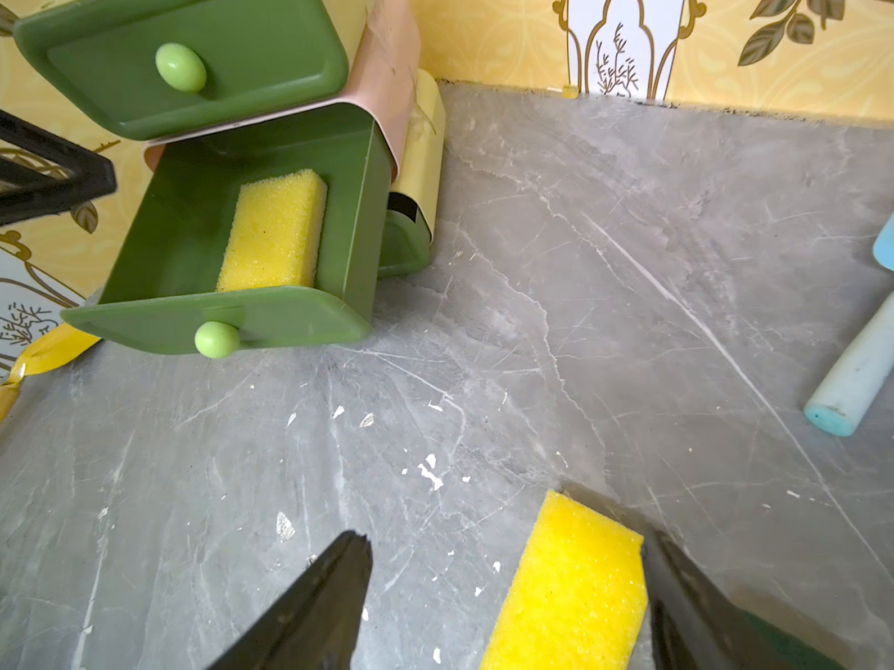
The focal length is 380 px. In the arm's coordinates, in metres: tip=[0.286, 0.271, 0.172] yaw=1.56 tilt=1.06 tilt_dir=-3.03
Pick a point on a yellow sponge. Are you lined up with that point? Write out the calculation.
Yellow sponge: at (570, 617)
Going straight down, the gripper lands at: (550, 581)
Offset right in the picture ≈ 0.010 m
Offset up in the picture ≈ -0.016 m
Picture right, in the arm's axes = (cos(yaw), sin(yaw)) = (cos(1.56), sin(1.56)) = (0.011, 1.000)
Picture up, in the arm's axes = (-sin(yaw), cos(yaw)) = (-1.000, 0.011)
Move = offset right × picture right + offset up × picture up = 0.010 × (0.011, 1.000) + (-0.016) × (-1.000, 0.011) = (0.016, 0.010) m
New position = tip + move = (0.286, 0.271) + (0.016, 0.010) = (0.302, 0.281) m
Length of the move = √(0.016² + 0.010²) = 0.019 m
Lined up (within 0.02 m)? 0.019 < 0.02, so yes
